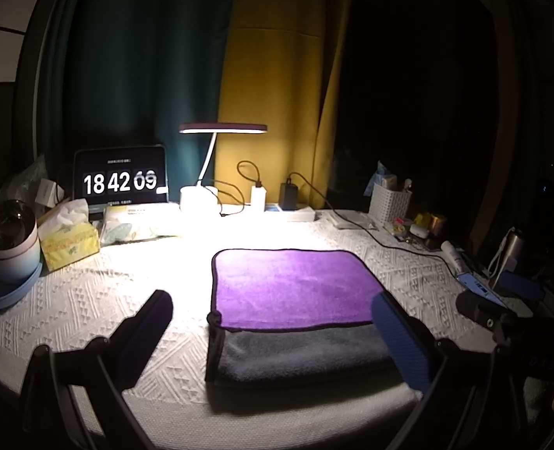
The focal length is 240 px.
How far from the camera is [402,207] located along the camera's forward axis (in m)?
0.690

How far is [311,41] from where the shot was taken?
1.609 feet

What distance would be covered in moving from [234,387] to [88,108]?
2.298 feet

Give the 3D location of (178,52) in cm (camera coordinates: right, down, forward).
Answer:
(-24.4, -43.7, 44.5)

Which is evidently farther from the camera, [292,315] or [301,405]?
[292,315]

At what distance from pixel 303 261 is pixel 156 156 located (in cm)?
44.1

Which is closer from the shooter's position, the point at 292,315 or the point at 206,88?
the point at 292,315

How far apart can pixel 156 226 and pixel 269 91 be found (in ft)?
1.387

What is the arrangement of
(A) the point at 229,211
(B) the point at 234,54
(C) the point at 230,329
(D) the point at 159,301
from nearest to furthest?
1. (D) the point at 159,301
2. (C) the point at 230,329
3. (B) the point at 234,54
4. (A) the point at 229,211

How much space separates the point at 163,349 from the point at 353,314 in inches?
11.11

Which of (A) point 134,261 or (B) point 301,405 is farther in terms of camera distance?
(A) point 134,261

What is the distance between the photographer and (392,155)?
2.260 ft

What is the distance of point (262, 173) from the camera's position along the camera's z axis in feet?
2.107

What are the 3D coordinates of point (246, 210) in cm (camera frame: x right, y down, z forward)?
(-8.2, -4.0, 63.6)

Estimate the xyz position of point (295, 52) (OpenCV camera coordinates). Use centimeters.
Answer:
(5.1, -44.6, 49.6)

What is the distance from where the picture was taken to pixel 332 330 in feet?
0.992

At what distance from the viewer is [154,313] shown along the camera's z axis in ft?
0.275

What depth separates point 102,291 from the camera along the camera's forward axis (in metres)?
0.294

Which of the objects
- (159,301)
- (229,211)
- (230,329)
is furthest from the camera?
(229,211)

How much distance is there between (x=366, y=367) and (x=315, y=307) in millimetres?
134

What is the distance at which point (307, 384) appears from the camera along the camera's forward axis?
232 mm

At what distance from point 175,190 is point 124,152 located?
0.580 ft

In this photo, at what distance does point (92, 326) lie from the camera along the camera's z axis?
232 millimetres
